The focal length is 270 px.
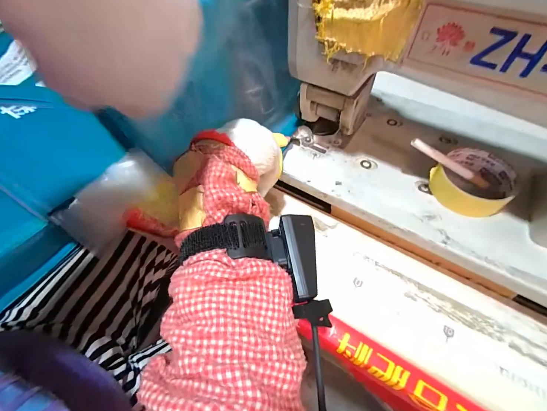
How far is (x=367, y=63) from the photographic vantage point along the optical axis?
251 millimetres

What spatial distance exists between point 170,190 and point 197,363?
28.6 centimetres

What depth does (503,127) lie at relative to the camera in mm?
383

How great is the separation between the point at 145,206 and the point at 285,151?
8.28 inches

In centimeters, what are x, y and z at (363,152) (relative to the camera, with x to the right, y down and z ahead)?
(12.2, -7.2, 36.1)

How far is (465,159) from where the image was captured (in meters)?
0.330

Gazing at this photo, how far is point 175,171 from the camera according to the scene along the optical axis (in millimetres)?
225

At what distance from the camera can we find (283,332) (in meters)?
0.163

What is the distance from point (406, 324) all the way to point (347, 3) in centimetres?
31.5

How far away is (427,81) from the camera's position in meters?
0.235

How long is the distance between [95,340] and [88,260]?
0.135 meters

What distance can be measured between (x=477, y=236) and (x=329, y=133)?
8.50 inches

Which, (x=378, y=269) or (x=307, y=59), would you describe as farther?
(x=378, y=269)

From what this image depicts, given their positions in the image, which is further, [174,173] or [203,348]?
[174,173]

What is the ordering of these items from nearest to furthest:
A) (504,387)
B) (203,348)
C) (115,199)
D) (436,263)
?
(203,348), (504,387), (436,263), (115,199)

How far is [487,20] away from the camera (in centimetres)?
18.8

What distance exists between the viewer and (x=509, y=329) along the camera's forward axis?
282 mm

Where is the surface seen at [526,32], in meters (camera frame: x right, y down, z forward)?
(0.172, -0.117, 0.180)

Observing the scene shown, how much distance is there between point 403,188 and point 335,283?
0.142m

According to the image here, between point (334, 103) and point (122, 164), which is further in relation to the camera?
point (122, 164)

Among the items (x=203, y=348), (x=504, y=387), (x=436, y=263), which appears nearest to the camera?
(x=203, y=348)

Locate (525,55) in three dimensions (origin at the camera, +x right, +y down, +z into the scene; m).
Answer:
(0.179, -0.106, 0.188)

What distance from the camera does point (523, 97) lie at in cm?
20.5
